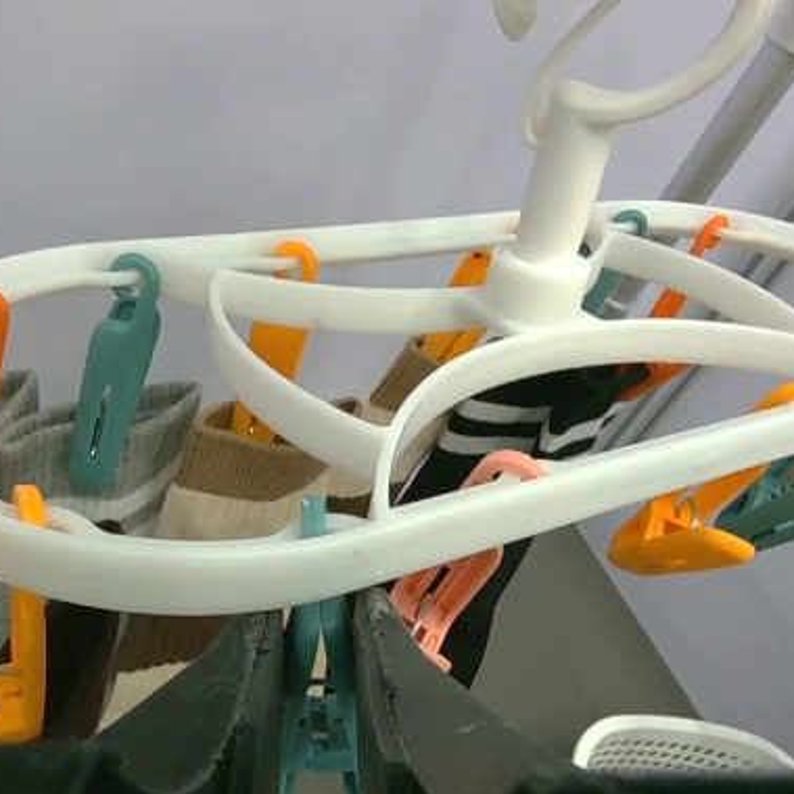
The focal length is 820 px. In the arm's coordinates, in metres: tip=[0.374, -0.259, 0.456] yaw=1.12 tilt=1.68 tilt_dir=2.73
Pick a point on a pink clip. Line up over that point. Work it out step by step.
Pink clip: at (431, 596)
Going straight down, the gripper lands at: (320, 591)
Offset right in the image ≈ 0.033 m
Offset up in the image ≈ 0.023 m
Image right, in the arm's axes = (cos(yaw), sin(yaw)) = (cos(1.12), sin(1.12)) = (0.436, 0.900)
Image up, in the arm's axes = (-sin(yaw), cos(yaw)) = (-0.900, 0.436)
Move = offset right · image right + offset up · image up = 0.033 · (0.436, 0.900) + 0.023 · (-0.900, 0.436) = (-0.006, 0.040) m
Goal = tip + move = (0.374, -0.259) + (-0.006, 0.040) = (0.368, -0.219) m
Distance to move = √((-0.006)² + 0.040²) = 0.040 m
Lined up to begin with (within 0.02 m)? 0.040 ≥ 0.02, so no
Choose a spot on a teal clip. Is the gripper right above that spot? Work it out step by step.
Teal clip: at (124, 339)
Going straight down, the gripper lands at: (320, 591)
Offset right in the image ≈ -0.049 m
Offset up in the image ≈ 0.087 m
Image right, in the arm's axes = (cos(yaw), sin(yaw)) = (cos(1.12), sin(1.12)) = (0.436, 0.900)
Image up, in the arm's axes = (-sin(yaw), cos(yaw)) = (-0.900, 0.436)
Move = offset right · image right + offset up · image up = -0.049 · (0.436, 0.900) + 0.087 · (-0.900, 0.436) = (-0.100, -0.006) m
Goal = tip + move = (0.374, -0.259) + (-0.100, -0.006) = (0.274, -0.265) m
Distance to move = √((-0.100)² + (-0.006)²) = 0.100 m
Lined up (within 0.02 m)? 0.100 ≥ 0.02, so no
